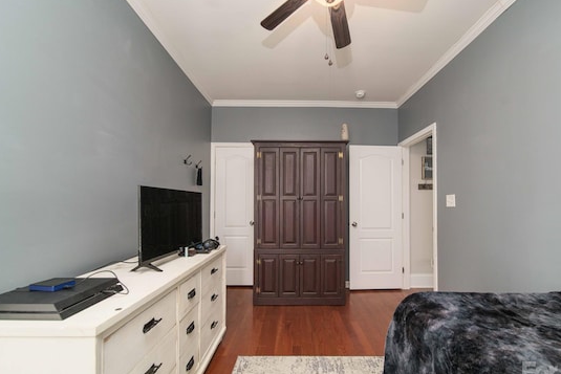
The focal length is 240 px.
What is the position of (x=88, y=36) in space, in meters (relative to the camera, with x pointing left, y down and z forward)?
(1.10, -0.87, 1.52)

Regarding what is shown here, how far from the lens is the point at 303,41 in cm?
233

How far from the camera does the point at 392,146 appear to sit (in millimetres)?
3578

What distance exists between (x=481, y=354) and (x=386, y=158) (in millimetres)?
3102

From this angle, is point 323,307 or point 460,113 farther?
point 323,307

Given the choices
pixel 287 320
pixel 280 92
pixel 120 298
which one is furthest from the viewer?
pixel 280 92

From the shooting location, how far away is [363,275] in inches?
134

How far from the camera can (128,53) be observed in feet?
6.16

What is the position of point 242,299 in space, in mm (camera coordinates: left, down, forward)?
(490, 1528, 3196)

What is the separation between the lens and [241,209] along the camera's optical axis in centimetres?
371

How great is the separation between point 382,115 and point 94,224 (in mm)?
3683

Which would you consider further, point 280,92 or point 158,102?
point 280,92

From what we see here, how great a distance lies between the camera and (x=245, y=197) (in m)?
3.71

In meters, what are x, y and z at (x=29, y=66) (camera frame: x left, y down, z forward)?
(1.12, -0.53, 1.18)

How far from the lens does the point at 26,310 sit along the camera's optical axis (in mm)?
831

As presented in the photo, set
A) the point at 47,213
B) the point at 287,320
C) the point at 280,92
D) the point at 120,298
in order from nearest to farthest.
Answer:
the point at 120,298 < the point at 47,213 < the point at 287,320 < the point at 280,92

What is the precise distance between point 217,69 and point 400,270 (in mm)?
3614

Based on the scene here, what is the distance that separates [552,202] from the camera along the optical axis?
4.37 ft

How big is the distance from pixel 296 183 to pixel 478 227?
1.92 meters

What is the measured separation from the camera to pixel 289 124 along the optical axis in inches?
147

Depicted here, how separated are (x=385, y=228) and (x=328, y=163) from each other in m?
1.36

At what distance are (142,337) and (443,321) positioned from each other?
1.28 m
